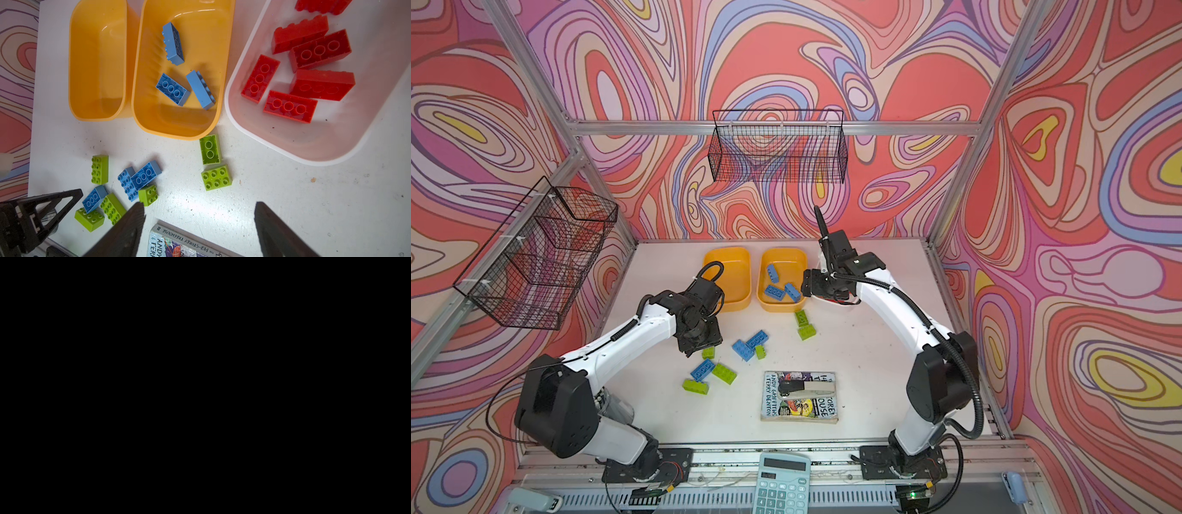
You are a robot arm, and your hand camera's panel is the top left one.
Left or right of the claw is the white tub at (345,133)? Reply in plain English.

To line up with the white tub at (345,133), the gripper must shift right.

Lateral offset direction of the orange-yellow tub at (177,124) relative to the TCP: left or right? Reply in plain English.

To center on the orange-yellow tub at (177,124), the arm must translate left.

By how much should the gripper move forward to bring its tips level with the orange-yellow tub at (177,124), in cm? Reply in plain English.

The fingertips would come level with the orange-yellow tub at (177,124) after a forward move of 20.7cm.

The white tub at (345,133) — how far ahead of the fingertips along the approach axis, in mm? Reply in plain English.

The gripper's remaining advance to be level with the white tub at (345,133) is 106mm.

